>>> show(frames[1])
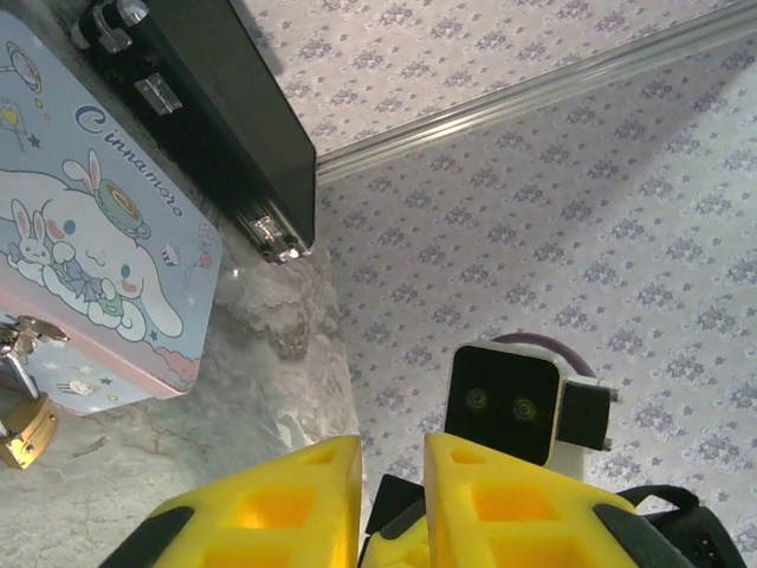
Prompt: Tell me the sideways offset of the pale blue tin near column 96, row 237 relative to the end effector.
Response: left 146mm

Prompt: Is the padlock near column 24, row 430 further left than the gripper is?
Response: yes

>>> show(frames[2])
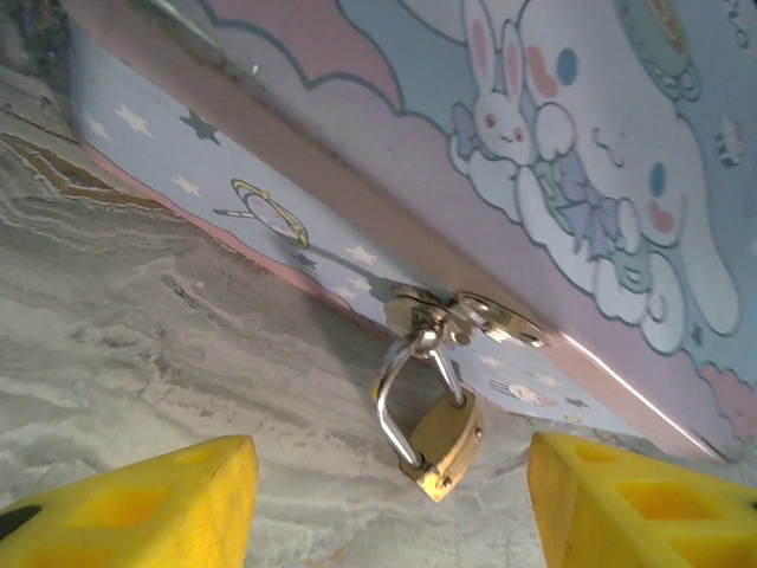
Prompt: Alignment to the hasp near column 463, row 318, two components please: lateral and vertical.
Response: right 14mm and up 25mm

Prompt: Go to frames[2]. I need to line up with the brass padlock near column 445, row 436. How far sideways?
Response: right 16mm

